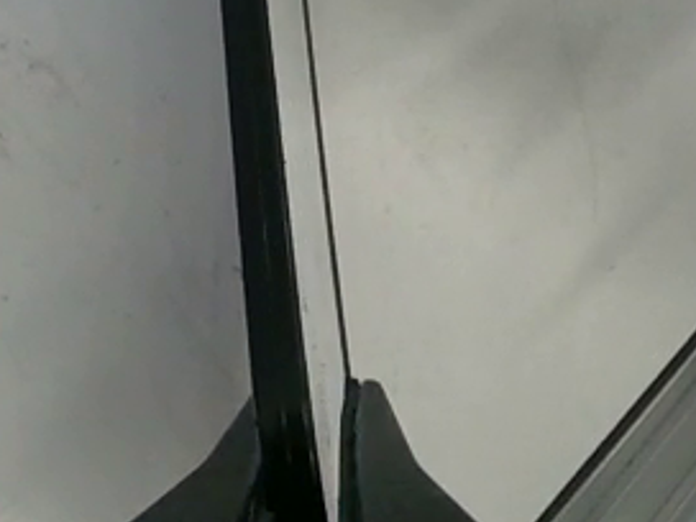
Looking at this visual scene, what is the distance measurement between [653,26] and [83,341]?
0.33 meters

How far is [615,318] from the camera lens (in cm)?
46.8

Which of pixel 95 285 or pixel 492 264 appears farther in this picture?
pixel 492 264

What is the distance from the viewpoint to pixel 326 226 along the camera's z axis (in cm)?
39.5

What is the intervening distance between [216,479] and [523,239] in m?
0.36

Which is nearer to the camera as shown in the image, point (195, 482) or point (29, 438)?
point (195, 482)

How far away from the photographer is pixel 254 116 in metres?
0.12

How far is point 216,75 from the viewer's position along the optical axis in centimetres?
38.0

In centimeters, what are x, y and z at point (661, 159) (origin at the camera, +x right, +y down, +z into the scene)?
(15.6, -5.0, 49.9)

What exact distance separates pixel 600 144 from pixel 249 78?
386 mm

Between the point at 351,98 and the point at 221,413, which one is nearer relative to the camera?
the point at 221,413

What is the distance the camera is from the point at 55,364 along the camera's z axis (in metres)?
0.33

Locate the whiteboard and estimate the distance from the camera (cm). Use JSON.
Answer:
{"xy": [249, 47], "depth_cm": 11.8}

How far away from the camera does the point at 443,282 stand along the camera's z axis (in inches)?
16.56

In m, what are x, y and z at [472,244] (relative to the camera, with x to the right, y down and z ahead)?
(0.053, -0.007, 0.431)

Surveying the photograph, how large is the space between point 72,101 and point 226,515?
11.10 inches

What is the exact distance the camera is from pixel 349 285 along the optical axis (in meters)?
0.40

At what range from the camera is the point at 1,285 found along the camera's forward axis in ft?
1.08
